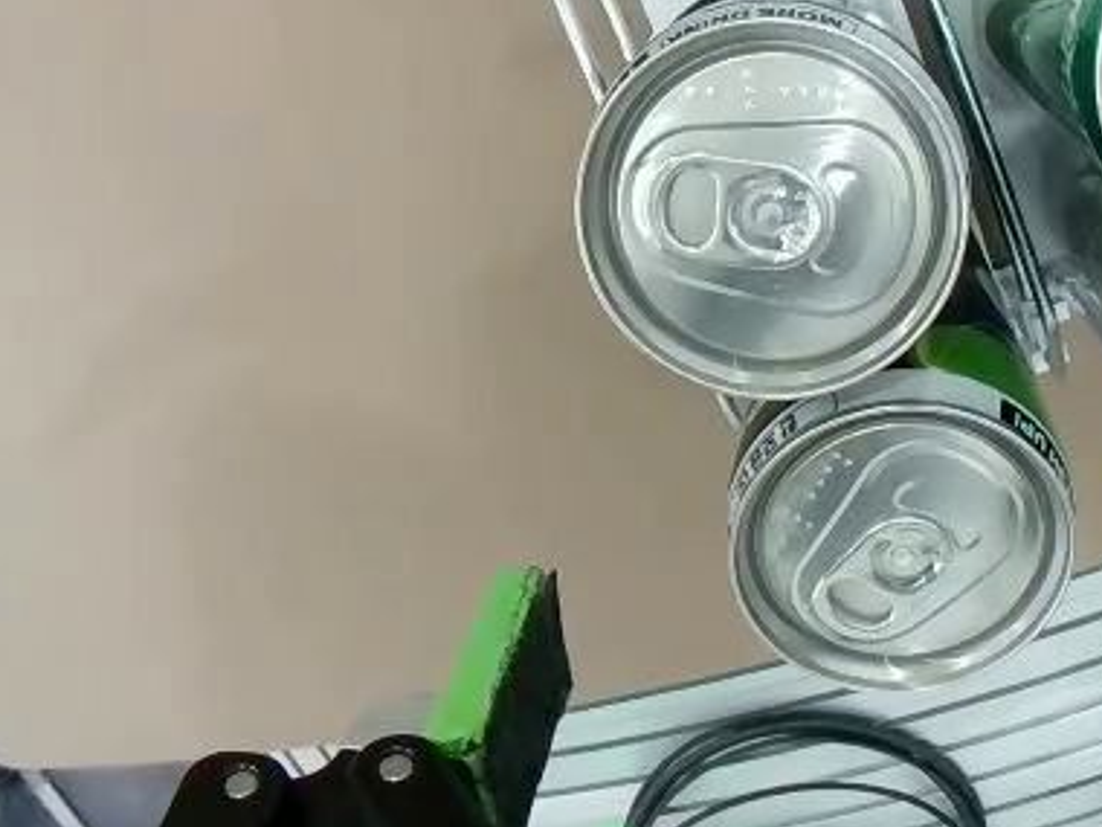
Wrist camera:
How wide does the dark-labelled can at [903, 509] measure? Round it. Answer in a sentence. I'd estimate 5 centimetres.
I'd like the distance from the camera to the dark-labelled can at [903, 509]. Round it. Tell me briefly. Roughly 15 centimetres.
